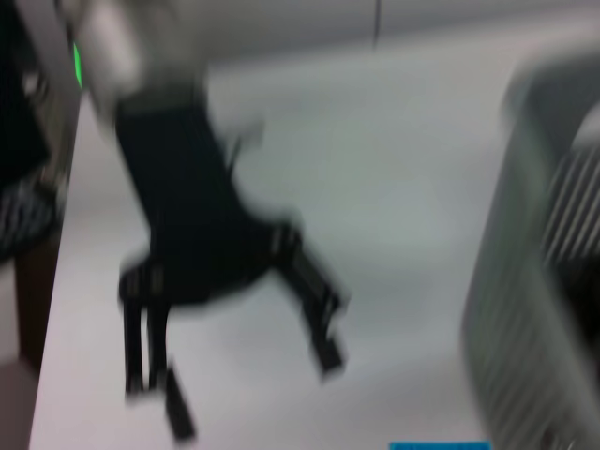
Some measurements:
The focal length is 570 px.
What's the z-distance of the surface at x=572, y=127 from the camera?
33.7 cm
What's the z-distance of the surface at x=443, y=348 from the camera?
41.9 cm
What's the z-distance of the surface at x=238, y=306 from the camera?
45.2 cm
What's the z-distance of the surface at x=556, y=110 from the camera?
32.1 cm
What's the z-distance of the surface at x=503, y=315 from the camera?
31.9 cm
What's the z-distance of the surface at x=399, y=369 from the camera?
41.1 cm
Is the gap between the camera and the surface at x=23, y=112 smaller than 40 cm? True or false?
false
